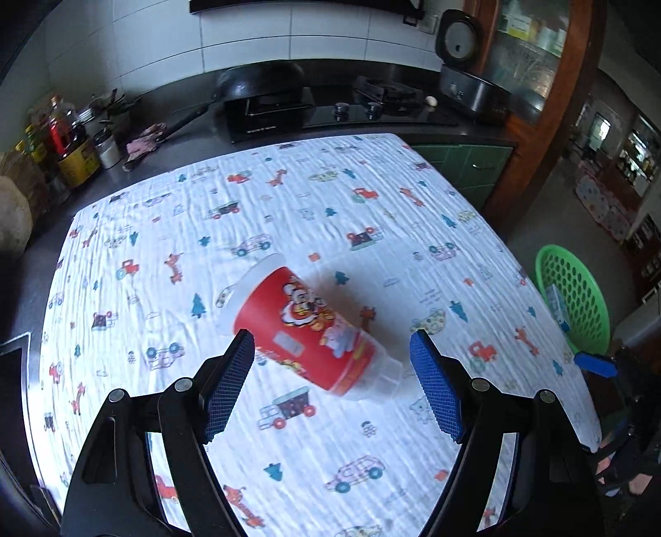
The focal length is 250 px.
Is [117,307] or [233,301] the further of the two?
[117,307]

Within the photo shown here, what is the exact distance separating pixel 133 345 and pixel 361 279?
0.29 metres

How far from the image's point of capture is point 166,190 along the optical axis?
379 millimetres

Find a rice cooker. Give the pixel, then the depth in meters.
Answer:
(471, 87), 0.704 meters

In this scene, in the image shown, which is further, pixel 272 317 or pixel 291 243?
pixel 291 243

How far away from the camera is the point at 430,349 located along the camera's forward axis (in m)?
0.10

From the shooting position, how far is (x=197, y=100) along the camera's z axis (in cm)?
69.6

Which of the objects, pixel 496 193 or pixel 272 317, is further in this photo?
pixel 496 193

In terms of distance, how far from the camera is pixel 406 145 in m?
0.52

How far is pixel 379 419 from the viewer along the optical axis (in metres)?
0.21

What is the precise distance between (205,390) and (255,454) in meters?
0.17

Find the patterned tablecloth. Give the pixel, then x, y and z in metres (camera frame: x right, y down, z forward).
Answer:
(289, 215), at (-0.061, -0.072, 0.352)

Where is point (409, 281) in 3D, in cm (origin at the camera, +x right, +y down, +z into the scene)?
(9.3, 1.8, 30.2)

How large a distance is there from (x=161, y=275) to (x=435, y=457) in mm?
378

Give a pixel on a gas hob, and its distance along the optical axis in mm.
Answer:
[384, 99], 726 mm

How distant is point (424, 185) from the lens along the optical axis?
1.410 ft

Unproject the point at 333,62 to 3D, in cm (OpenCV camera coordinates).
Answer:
(0.1, -82.1, 78.2)

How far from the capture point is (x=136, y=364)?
20.8 centimetres

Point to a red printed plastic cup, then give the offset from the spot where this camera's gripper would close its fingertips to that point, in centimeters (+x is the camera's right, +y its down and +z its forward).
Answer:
(306,329), offset (-1.9, 1.2, 5.5)

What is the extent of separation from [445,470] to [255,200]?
42.5 cm

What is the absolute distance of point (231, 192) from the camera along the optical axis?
0.38 m
